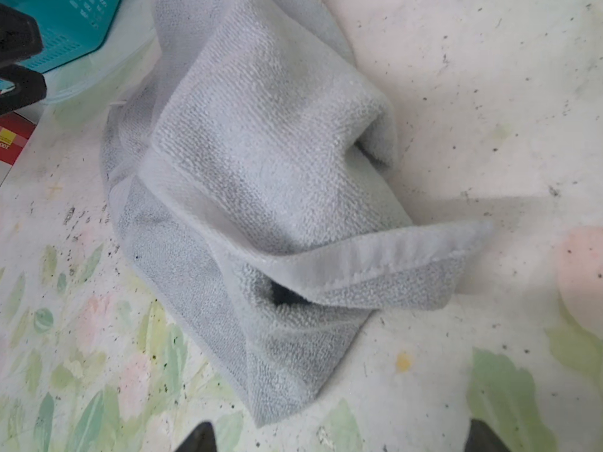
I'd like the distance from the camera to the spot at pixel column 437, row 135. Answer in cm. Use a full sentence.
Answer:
From the lens, the spot at pixel column 437, row 135 is about 19.6 centimeters away.
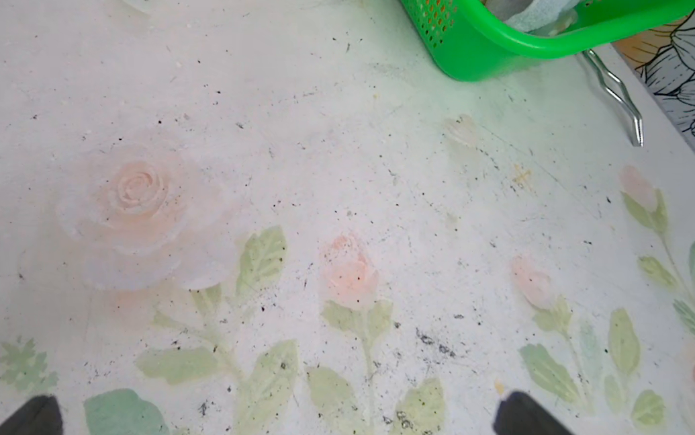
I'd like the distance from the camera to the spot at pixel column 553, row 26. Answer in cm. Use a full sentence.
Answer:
From the lens, the spot at pixel column 553, row 26 is about 43.6 centimeters away.
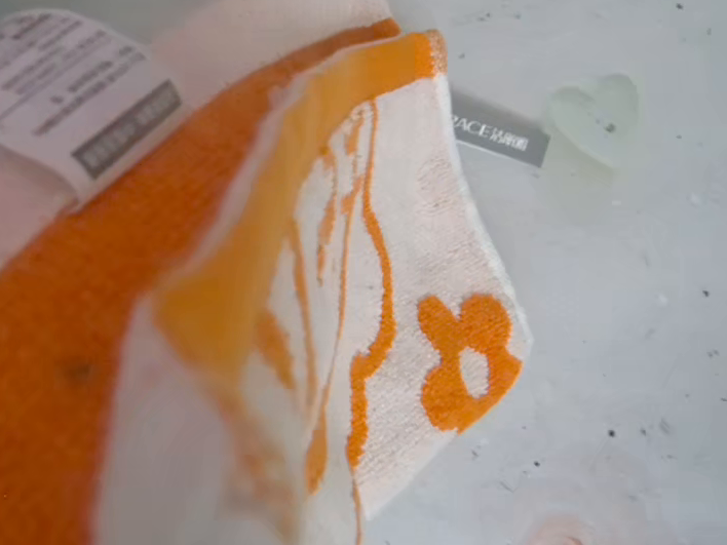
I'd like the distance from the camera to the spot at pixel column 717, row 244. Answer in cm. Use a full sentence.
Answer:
From the lens, the spot at pixel column 717, row 244 is about 30.0 centimeters away.
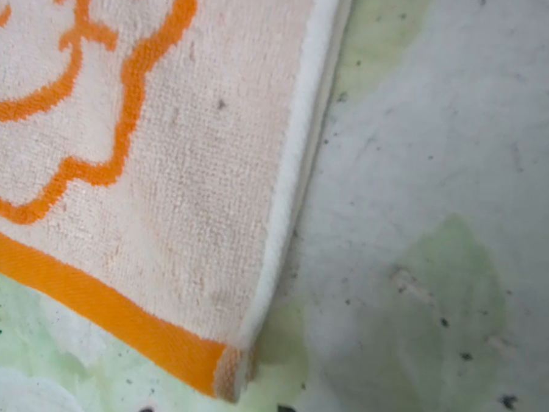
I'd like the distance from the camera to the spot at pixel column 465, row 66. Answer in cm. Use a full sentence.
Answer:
From the lens, the spot at pixel column 465, row 66 is about 9.9 centimeters away.
